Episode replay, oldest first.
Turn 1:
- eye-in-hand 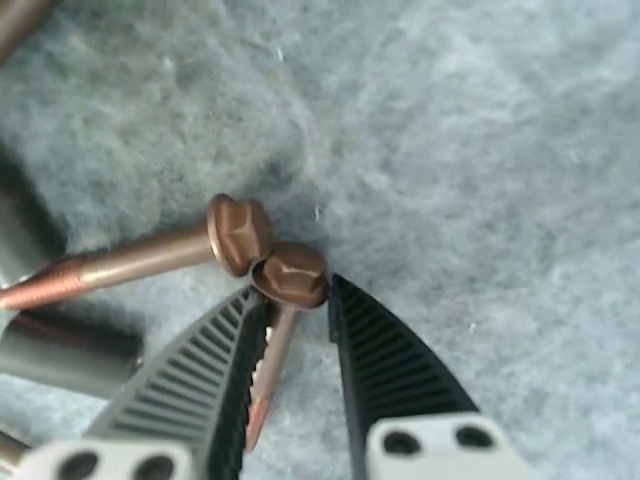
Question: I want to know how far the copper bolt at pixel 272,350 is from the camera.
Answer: 12.9 centimeters

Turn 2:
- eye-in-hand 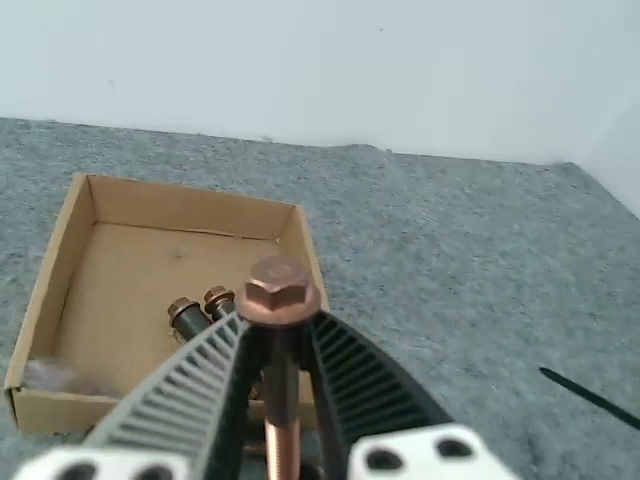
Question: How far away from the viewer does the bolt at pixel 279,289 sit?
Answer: 10.5 centimeters

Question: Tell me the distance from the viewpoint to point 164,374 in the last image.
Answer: 9.3 centimeters

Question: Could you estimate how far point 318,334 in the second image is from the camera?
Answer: 10.8 centimeters

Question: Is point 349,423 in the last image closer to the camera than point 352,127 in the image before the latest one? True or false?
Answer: true

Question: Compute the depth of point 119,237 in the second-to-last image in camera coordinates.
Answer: 13.9 centimeters

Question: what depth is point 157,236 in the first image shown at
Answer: 12.8 centimeters

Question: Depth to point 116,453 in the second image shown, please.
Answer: 7.1 centimeters

